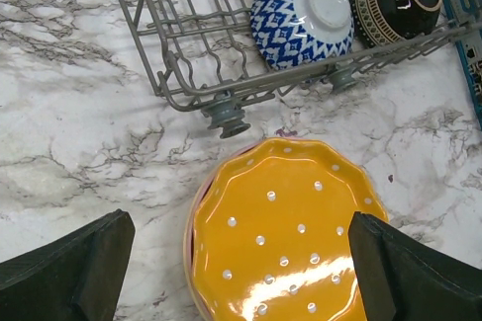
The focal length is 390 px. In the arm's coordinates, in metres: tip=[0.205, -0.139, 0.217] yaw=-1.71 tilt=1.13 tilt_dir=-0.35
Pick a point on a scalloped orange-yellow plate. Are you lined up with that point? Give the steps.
Scalloped orange-yellow plate: pixel (272, 277)
Going straight down, the gripper lands at: (150, 240)
Offset right in the image: about 0.103 m
Offset up in the image: about -0.032 m
Image right, in the arm's axes = (cos(yaw), sin(yaw)) = (cos(-1.71), sin(-1.71)) = (-0.139, -0.990)
Image up, in the arm's axes = (-sin(yaw), cos(yaw)) = (0.990, -0.139)
Move = offset right * image right + offset up * image up = 0.103 * (-0.139, -0.990) + (-0.032) * (0.990, -0.139) = (-0.046, -0.098) m
Target = tip + move = (0.205, -0.139) + (-0.046, -0.098) = (0.159, -0.237) m
Length of the move = sqrt((-0.046)^2 + (-0.098)^2) = 0.108 m
Lined up (within 0.02 m)? 0.108 >= 0.02, so no
